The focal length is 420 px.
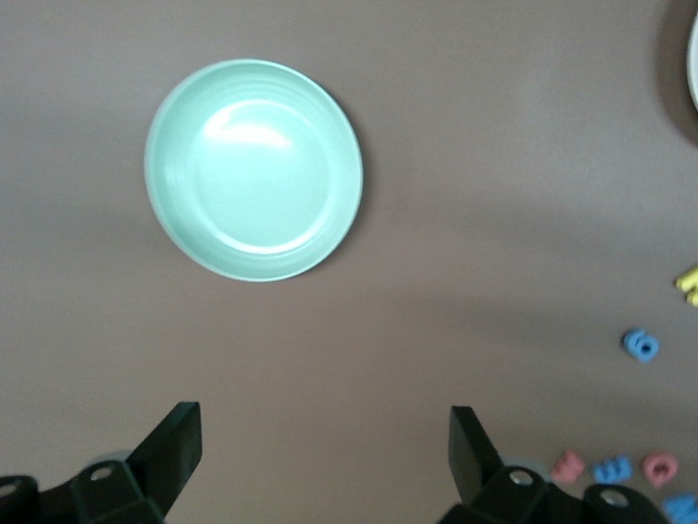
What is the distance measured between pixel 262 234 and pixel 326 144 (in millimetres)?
108

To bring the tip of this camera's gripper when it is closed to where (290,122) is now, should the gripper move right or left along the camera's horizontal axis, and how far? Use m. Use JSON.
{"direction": "left", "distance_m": 0.047}

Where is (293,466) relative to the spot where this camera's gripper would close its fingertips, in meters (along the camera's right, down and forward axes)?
(-0.059, 0.173, 0.331)

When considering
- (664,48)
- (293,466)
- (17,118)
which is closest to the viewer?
(664,48)

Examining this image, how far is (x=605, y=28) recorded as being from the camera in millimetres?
367

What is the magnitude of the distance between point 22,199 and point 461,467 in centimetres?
49.6

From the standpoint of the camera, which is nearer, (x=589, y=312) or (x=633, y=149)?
(x=633, y=149)

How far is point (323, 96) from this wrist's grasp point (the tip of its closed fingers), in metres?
0.290

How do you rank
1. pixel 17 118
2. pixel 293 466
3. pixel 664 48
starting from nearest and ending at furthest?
1. pixel 664 48
2. pixel 17 118
3. pixel 293 466

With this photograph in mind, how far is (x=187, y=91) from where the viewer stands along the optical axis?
0.374 meters

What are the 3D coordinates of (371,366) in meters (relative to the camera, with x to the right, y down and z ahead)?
(0.020, 0.108, 0.458)

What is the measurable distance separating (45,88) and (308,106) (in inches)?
10.08

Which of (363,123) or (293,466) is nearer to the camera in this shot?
(363,123)

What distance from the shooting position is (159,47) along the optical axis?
0.388 m

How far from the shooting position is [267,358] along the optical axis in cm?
46.1

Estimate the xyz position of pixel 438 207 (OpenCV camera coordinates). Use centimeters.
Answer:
(8.4, -5.7, 41.2)

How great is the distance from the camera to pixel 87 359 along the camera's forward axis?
47.3 centimetres

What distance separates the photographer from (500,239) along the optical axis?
0.418m

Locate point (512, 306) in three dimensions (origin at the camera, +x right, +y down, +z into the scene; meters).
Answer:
(0.165, 0.041, 0.435)

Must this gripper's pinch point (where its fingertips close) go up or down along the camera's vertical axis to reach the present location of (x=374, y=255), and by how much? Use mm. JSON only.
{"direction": "up", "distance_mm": 73}

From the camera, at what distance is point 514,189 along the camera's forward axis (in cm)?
40.5

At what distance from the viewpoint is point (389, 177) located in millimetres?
407

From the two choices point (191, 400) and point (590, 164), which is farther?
point (191, 400)

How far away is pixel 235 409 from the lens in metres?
0.480

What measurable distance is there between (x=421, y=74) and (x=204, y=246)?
0.262 meters

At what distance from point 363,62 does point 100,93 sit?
0.828ft

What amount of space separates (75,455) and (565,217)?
61.7 cm
